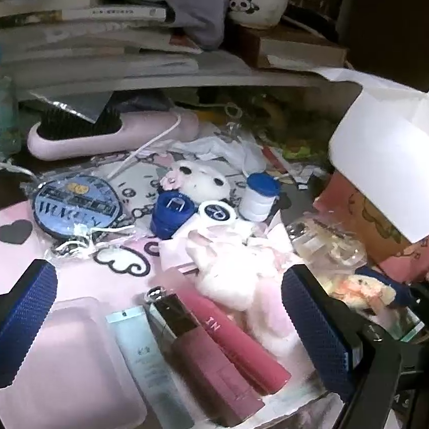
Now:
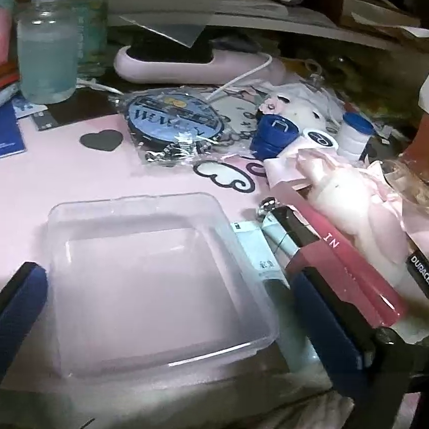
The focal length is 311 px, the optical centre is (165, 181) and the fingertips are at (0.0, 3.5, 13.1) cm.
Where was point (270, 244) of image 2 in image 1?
[154, 330]
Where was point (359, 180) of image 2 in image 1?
[247, 261]
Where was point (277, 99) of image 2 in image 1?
[178, 170]
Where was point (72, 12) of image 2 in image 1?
out of view
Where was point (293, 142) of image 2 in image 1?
[187, 221]
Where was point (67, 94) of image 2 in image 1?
out of view
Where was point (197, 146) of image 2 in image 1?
[93, 238]
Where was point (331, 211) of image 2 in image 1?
[216, 294]
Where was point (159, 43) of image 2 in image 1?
[67, 119]
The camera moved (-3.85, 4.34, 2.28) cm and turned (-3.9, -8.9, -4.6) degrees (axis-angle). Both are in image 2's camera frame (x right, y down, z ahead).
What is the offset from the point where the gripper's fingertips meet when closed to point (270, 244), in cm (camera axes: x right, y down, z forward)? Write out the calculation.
Match in image 1: (154, 330)
Lens distortion: too large to triangulate
Depth ≈ 14.3 cm
Right of the camera ≈ 5.1 cm
Down from the camera ≈ 3.1 cm
Offset = (right, down, depth) - fingertips = (5.1, 3.1, 14.3) - (0.0, 3.5, 13.1) = (5.1, -0.4, 1.2) cm
Between the fingers? no
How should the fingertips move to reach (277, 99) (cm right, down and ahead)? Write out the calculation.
Match in image 1: (178, 170)
Lens distortion: too large to triangulate
Depth ≈ 23.9 cm
Right of the camera ≈ 9.2 cm
Down from the camera ≈ -6.7 cm
Offset = (right, down, depth) - fingertips = (9.2, -6.7, 23.9) - (0.0, 3.5, 13.1) = (9.2, -10.2, 10.8) cm
Between the fingers? no
